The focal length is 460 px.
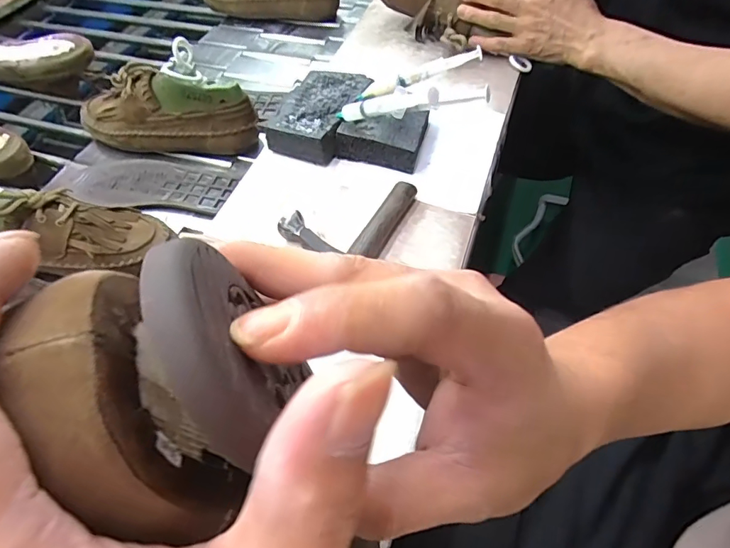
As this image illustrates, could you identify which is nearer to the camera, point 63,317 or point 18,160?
point 63,317

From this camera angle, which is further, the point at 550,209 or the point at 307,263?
the point at 550,209

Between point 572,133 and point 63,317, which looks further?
point 572,133

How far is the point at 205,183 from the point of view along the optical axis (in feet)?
1.88

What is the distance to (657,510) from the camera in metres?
0.36

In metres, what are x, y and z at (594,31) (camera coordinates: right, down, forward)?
(0.271, -0.287, 0.550)

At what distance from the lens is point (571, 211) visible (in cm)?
72.4

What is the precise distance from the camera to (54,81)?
2.314 ft

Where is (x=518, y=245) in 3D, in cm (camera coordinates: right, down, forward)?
(41.1, -7.5, 124.5)

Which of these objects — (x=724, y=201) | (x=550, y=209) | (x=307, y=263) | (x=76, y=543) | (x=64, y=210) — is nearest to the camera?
(x=76, y=543)

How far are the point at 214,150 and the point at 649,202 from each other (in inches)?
24.40

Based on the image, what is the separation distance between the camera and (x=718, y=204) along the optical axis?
2.147 ft

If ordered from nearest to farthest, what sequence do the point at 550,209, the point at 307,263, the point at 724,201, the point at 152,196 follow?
1. the point at 307,263
2. the point at 152,196
3. the point at 724,201
4. the point at 550,209

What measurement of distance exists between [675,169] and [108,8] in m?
1.07

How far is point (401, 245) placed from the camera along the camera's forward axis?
435 mm

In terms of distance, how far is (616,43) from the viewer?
0.53 metres

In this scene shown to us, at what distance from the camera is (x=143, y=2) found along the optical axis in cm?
95.2

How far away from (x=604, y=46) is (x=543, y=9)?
90 millimetres

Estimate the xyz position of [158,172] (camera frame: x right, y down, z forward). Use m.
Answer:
(-0.265, -0.131, 0.596)

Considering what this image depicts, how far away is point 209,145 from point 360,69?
24.1 centimetres

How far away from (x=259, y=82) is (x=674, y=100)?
564 millimetres

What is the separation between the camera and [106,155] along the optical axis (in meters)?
0.65

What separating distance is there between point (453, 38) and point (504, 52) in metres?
0.07
